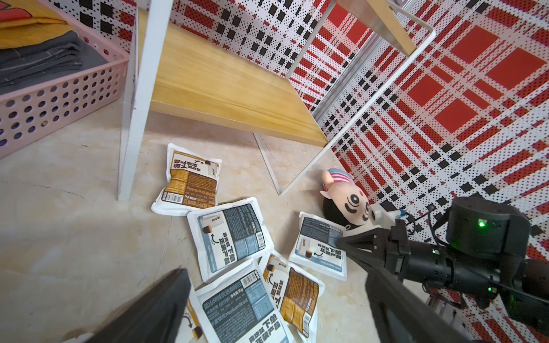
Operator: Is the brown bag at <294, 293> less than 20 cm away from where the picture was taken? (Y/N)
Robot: N.
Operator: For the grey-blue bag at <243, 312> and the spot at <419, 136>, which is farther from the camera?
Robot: spot at <419, 136>
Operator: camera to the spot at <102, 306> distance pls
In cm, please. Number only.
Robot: 19.8
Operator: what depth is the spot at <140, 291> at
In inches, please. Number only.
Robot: 8.7
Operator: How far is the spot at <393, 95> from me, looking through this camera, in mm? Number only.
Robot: 685
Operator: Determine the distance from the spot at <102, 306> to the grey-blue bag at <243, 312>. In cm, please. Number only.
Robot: 15.3
